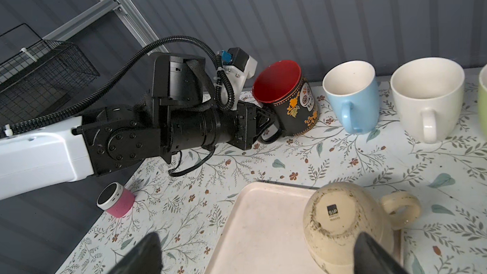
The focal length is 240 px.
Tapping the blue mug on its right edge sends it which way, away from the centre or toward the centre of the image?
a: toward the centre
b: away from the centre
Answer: a
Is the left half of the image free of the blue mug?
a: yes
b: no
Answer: a
